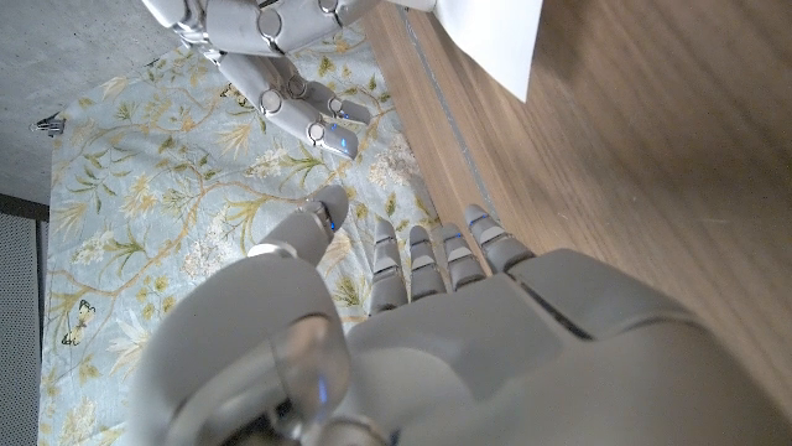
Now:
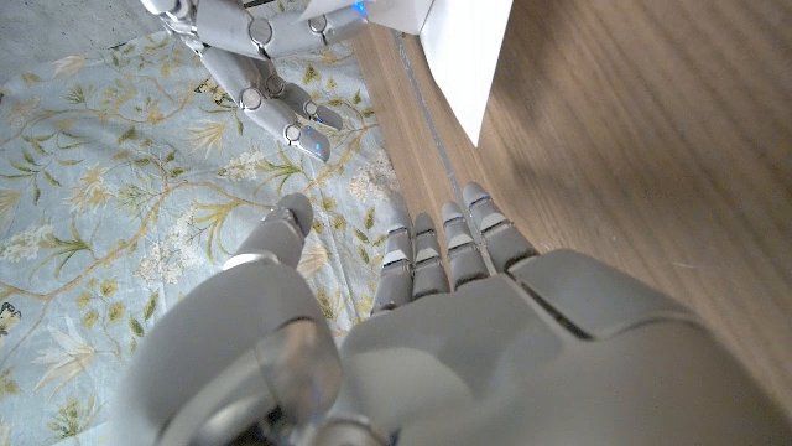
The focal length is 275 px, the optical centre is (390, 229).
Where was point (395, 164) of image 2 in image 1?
[413, 147]
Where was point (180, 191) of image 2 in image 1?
[213, 192]
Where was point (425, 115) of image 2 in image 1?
[435, 91]
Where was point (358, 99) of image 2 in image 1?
[373, 85]
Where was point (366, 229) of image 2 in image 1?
[388, 216]
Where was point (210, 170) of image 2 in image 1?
[239, 170]
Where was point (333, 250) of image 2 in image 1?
[356, 238]
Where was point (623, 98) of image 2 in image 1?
[634, 33]
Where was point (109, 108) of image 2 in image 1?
[149, 121]
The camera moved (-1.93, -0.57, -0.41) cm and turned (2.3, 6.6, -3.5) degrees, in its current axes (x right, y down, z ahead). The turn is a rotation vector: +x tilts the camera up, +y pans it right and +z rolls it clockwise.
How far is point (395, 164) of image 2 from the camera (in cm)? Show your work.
Same point in image 1: (413, 147)
Lens distortion: small
Corrected for the turn = (413, 147) rotated by (-2.3, -6.6, 3.5) degrees = (386, 160)
Shift in x = 386 - 395 = -9 px, too small to triangulate
Depth by eye: about 58.4 cm
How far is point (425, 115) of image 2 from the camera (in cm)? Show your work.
Same point in image 1: (435, 91)
Lens distortion: small, but non-square pixels can throw off triangulation
Depth by eye: about 35.6 cm
